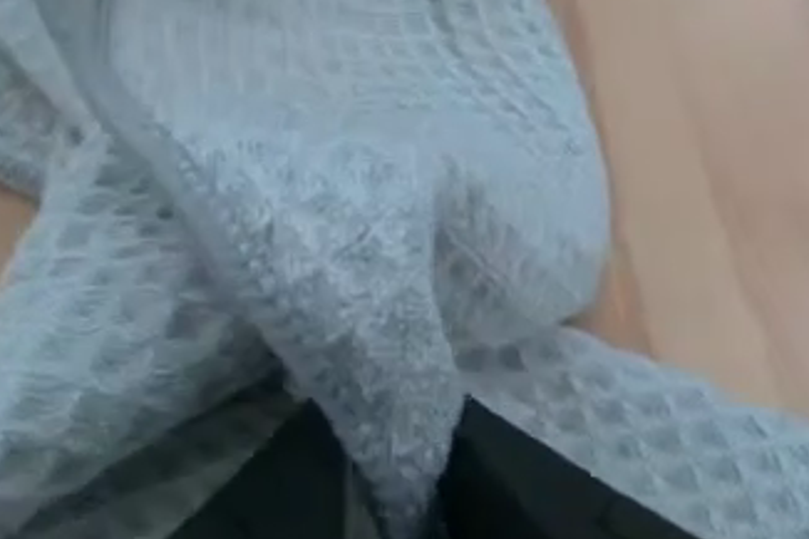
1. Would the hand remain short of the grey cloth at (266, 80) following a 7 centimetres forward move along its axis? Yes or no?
no
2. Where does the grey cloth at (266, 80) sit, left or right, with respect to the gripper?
left
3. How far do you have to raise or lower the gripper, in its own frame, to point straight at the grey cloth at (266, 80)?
up: 4.3 centimetres
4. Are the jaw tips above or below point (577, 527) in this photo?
above
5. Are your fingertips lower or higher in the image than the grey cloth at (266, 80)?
lower
